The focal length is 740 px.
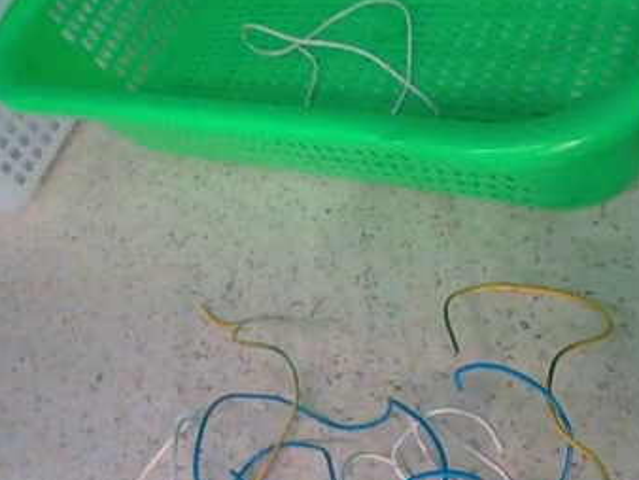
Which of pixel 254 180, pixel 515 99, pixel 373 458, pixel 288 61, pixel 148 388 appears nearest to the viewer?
pixel 373 458

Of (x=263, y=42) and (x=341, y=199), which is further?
(x=263, y=42)

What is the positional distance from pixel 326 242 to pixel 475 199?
0.261ft

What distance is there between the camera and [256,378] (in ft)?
1.13

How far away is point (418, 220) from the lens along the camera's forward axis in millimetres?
345

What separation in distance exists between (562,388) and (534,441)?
2.3cm

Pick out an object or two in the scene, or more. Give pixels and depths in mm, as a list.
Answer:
- green basket (322,120): 261 mm

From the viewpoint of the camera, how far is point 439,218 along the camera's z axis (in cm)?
34.0

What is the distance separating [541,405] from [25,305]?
1.020 ft

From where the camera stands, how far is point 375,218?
0.36 m

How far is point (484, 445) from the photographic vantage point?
27.8 cm

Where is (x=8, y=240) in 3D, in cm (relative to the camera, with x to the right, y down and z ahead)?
(-20.0, 0.1, 48.7)

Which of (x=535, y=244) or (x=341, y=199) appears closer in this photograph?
(x=535, y=244)

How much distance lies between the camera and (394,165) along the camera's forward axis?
306 millimetres

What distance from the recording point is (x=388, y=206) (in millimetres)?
357

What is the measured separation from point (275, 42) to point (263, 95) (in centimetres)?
4.1

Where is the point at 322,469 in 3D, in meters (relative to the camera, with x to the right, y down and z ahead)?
(0.001, 0.095, 0.305)

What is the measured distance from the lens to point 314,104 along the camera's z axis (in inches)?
16.03
